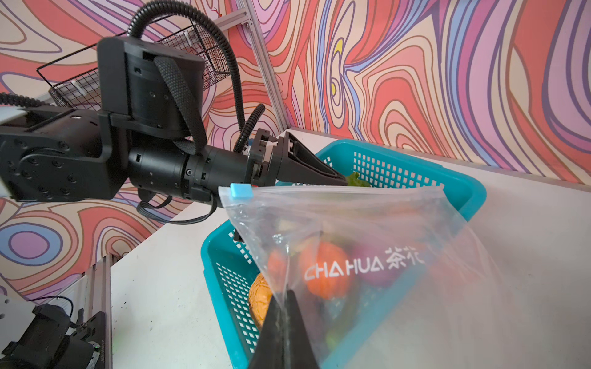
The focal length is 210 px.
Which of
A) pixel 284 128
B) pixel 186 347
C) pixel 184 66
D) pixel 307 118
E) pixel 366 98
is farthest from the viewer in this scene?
pixel 284 128

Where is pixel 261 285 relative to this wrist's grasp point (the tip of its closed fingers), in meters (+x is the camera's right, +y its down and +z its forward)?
(-0.029, 0.080, 0.188)

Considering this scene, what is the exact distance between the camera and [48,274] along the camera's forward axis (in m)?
0.544

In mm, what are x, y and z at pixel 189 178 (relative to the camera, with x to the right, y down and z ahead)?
(-85, -5, 187)

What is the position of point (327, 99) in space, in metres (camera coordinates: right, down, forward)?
(0.138, -0.250, 0.651)

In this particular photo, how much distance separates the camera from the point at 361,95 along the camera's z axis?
21.92 inches

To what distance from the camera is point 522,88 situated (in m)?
0.337

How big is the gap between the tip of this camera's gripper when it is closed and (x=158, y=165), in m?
0.154

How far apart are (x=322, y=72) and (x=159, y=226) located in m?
0.686

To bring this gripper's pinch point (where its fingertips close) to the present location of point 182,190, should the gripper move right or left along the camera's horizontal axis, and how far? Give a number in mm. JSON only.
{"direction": "left", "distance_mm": 92}

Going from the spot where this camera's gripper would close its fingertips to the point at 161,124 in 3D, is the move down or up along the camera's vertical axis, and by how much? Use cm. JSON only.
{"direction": "up", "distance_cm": 9.3}

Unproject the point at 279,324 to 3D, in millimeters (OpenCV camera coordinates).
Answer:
(-2, 46, 72)

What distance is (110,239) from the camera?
0.608 m

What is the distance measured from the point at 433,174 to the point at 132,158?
37.8cm

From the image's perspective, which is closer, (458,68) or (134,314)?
(458,68)

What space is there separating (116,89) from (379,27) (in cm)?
50.3

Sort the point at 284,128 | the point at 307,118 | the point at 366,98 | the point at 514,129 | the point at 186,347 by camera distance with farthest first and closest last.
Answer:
the point at 284,128 → the point at 307,118 → the point at 366,98 → the point at 514,129 → the point at 186,347

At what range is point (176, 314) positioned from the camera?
396 mm

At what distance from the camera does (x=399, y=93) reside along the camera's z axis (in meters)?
0.480

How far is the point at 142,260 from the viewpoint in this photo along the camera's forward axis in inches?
21.42

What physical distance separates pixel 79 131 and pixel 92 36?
1.627 feet

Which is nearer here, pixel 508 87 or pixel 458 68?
pixel 508 87

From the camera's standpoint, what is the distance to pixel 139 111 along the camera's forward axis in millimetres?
154

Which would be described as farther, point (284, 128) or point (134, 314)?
point (284, 128)

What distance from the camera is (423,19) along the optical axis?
38.1 centimetres

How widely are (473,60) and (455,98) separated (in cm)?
6.4

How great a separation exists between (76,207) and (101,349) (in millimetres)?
347
